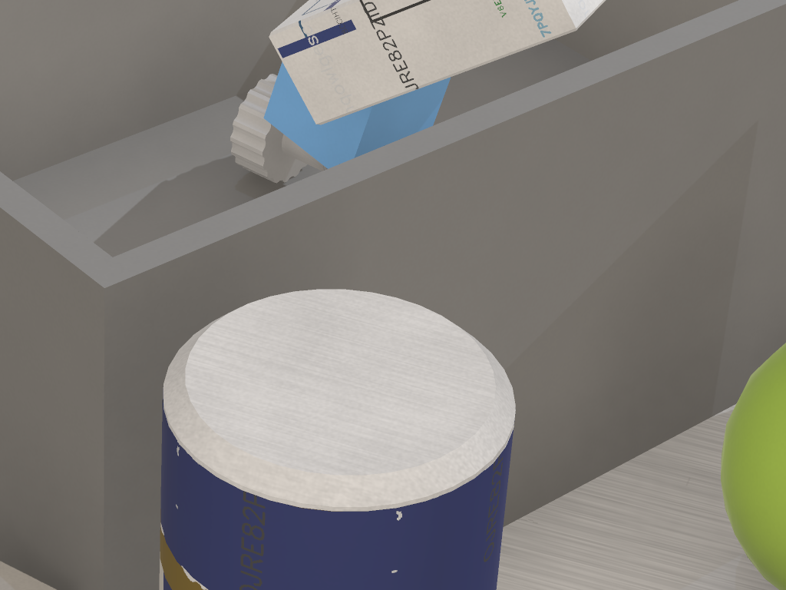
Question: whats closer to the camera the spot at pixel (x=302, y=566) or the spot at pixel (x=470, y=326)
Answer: the spot at pixel (x=302, y=566)

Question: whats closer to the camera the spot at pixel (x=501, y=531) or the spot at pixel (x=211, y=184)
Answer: the spot at pixel (x=501, y=531)

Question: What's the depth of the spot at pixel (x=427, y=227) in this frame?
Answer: 60.7 centimeters

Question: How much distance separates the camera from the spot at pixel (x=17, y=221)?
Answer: 56.5 centimeters

